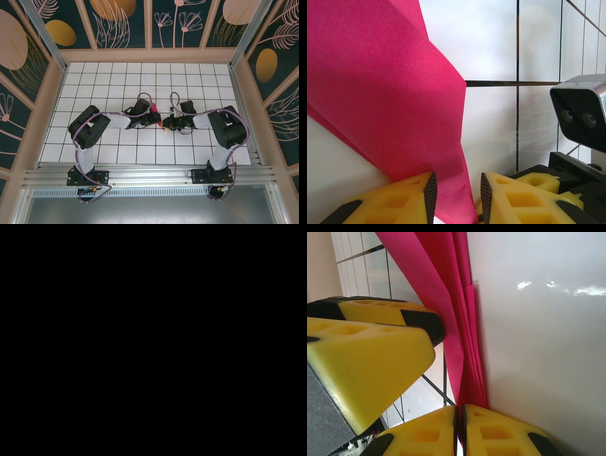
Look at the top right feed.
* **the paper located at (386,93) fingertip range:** 55 mm
